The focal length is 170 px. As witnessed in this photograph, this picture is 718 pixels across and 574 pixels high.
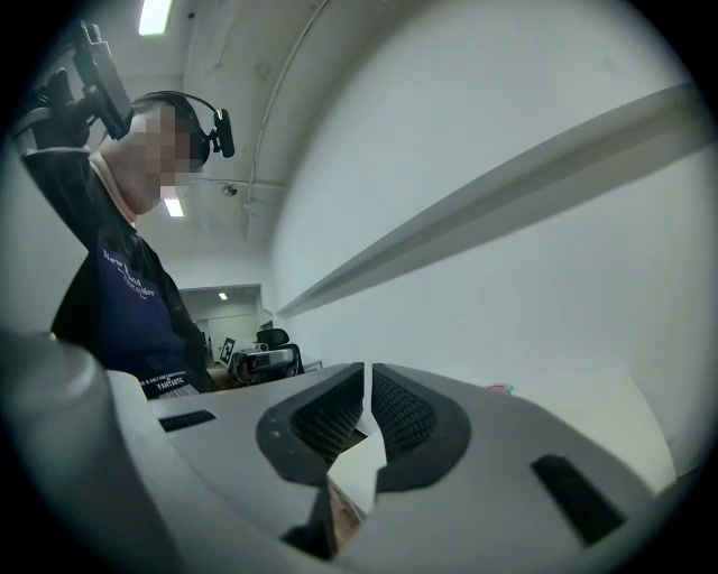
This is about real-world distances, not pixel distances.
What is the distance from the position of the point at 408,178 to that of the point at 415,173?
0.03m

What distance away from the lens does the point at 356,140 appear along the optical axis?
797 mm

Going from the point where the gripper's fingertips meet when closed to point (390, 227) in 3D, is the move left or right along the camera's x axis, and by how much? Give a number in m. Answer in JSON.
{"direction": "right", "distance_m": 0.118}

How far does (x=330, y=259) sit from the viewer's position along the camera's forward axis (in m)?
1.07

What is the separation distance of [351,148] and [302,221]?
83.6cm

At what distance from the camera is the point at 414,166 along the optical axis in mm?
545

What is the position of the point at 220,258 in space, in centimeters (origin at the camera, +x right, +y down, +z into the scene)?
(-273.1, -45.9, 266.1)

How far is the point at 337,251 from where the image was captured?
3.293 feet

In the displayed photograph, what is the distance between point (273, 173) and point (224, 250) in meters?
1.95

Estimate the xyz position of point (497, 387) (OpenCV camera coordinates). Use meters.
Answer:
(0.303, 0.238, 0.287)

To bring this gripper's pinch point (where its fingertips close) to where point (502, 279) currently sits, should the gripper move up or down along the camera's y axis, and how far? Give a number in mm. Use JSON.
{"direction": "up", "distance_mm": 62}

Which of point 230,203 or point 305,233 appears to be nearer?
point 305,233

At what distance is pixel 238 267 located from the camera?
284.0 cm

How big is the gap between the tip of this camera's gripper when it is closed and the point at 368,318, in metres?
0.99

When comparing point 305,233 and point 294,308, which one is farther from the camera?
point 294,308

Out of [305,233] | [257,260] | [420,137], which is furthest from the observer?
[257,260]

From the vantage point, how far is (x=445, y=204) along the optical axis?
519mm

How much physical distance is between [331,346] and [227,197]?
2.66m

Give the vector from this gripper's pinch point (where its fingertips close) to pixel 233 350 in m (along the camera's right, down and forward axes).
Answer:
(-0.248, 0.081, 0.167)

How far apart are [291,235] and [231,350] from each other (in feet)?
5.63

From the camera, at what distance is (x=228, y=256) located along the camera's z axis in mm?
2762

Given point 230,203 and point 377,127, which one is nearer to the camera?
point 377,127

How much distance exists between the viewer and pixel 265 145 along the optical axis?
54.91 inches

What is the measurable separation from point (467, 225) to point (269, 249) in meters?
3.31

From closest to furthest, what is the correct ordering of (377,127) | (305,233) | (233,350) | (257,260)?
(233,350), (377,127), (305,233), (257,260)

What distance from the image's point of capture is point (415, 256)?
773 mm

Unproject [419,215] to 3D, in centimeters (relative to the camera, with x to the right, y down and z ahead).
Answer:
(20.0, -24.0, 57.1)
